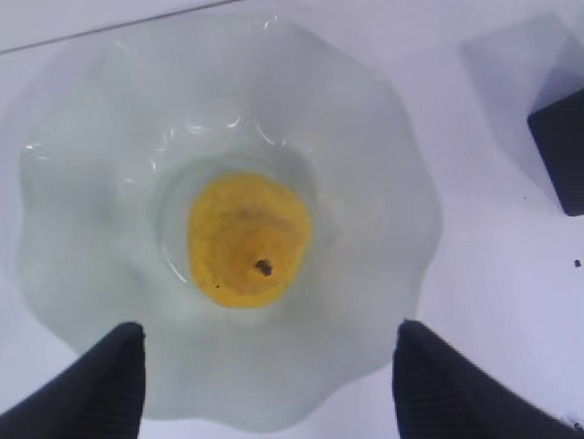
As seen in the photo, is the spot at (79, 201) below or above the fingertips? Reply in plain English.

The spot at (79, 201) appears above the fingertips in the photo.

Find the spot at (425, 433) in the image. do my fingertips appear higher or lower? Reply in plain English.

The fingertips are higher in the image.

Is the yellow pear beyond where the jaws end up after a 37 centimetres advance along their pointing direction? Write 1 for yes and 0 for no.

0

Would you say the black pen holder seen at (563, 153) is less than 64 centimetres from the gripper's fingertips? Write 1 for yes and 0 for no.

1

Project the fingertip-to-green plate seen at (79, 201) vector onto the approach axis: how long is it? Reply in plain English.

About 16.8 centimetres along the axis.

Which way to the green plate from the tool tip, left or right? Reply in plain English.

I'm going with left.

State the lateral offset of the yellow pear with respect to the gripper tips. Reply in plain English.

1.0 centimetres left.

